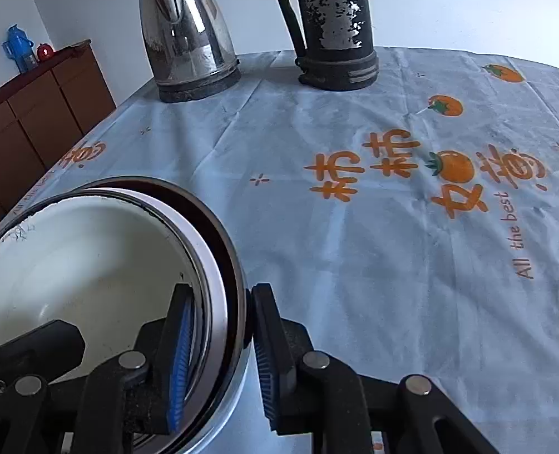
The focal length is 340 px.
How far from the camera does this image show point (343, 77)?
46.8 centimetres

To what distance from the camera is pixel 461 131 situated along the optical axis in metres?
0.372

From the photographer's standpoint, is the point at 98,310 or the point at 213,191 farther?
the point at 213,191

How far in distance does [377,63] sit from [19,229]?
1.706 ft

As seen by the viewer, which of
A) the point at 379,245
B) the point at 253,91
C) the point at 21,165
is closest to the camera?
the point at 379,245

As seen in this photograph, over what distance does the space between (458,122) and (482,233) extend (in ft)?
0.636

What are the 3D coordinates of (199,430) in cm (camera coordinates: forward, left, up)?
(9.2, 2.2, -6.5)

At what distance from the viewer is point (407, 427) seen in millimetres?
63

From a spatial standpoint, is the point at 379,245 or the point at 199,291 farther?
the point at 379,245

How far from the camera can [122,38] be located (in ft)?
6.058

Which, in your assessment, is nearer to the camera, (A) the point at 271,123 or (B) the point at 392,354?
(B) the point at 392,354

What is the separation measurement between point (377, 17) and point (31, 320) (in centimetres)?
181.8

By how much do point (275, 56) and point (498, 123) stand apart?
0.461m

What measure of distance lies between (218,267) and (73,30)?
2667mm

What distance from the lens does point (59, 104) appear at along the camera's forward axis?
1.774 meters

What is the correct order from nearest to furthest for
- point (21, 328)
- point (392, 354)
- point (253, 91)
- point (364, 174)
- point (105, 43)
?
1. point (21, 328)
2. point (392, 354)
3. point (364, 174)
4. point (253, 91)
5. point (105, 43)

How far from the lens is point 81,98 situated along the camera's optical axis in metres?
1.947

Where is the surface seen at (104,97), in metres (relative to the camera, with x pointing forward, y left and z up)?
(2.157, 1.266, 0.962)

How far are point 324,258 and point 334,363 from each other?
192 mm

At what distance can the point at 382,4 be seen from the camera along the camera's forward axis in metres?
1.382

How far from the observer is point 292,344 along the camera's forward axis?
0.091 metres

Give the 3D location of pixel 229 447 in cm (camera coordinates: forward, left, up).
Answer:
(17.5, 2.4, -13.4)

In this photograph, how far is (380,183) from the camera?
32.8cm
